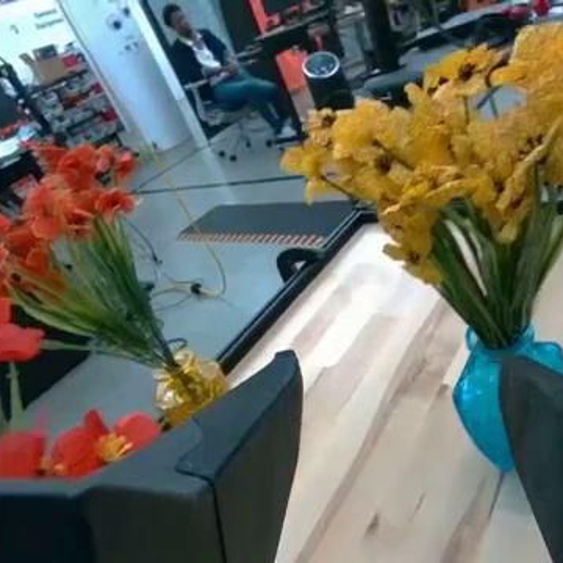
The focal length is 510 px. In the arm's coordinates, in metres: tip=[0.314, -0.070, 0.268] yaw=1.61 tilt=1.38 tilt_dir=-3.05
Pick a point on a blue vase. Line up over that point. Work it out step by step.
Blue vase: at (482, 399)
Spot straight below the gripper: below the image
Offset right in the image: about 0.029 m
Offset up in the image: about 0.177 m
Image right, in the arm's axes = (cos(yaw), sin(yaw)) = (cos(1.61), sin(1.61)) = (-0.039, 0.999)
Image up, in the arm's axes = (-sin(yaw), cos(yaw)) = (-0.999, -0.039)
Move = offset right * image right + offset up * image up = 0.029 * (-0.039, 0.999) + 0.177 * (-0.999, -0.039) = (-0.178, 0.022) m
New position = tip + move = (0.314, -0.070) + (-0.178, 0.022) = (0.136, -0.048) m
Length of the move = sqrt((-0.178)^2 + 0.022^2) = 0.179 m
Lined up already (within 0.02 m)? 0.179 >= 0.02, so no
